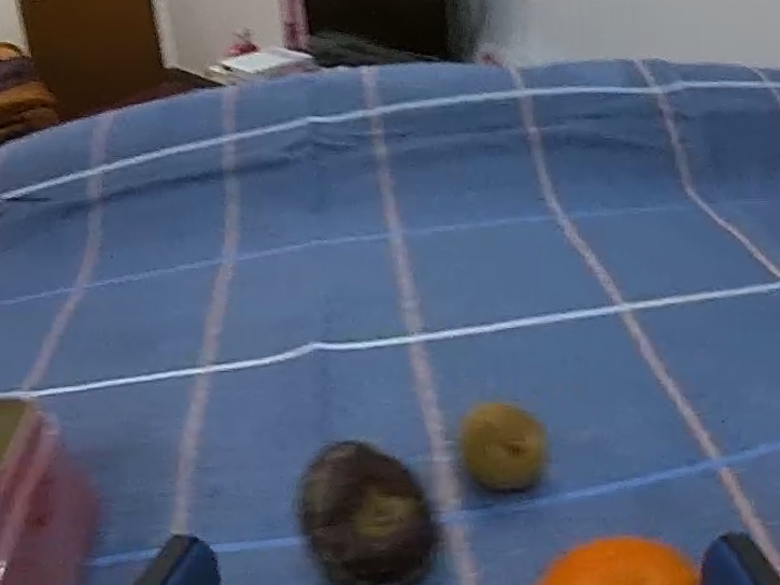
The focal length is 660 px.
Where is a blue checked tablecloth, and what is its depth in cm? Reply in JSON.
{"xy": [584, 296], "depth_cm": 28.8}
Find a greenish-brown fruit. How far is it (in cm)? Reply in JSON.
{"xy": [502, 444], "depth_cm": 19.5}
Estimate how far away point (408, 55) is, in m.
1.63
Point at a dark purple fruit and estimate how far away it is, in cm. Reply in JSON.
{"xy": [368, 514], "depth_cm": 17.2}
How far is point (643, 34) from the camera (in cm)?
120.6
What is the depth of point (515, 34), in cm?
149.0
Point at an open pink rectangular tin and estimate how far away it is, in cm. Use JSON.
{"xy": [30, 543], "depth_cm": 15.3}
